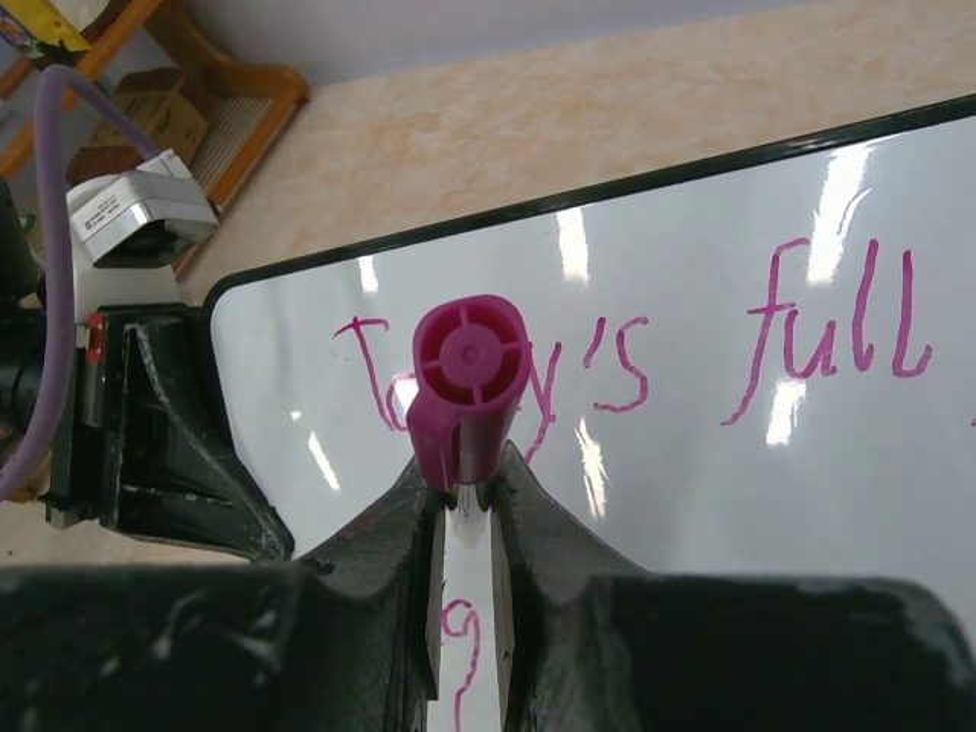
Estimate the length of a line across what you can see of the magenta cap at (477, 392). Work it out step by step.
Real size ≈ 1.3 cm
Edge pixels: (418, 387), (520, 397)
Size in pixels = √((520 - 418)² + (397 - 387)²) = 102 px
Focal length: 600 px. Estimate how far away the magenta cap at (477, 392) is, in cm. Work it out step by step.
Depth = focal length · real size / size in pixels = 600 · 1.3 / 102 = 7.6 cm
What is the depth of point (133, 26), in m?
0.53
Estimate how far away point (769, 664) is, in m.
0.03
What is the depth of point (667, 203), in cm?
18.8
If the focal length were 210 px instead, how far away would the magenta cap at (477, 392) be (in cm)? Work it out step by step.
Depth = focal length · real size / size in pixels = 210 · 1.3 / 102 = 2.7 cm
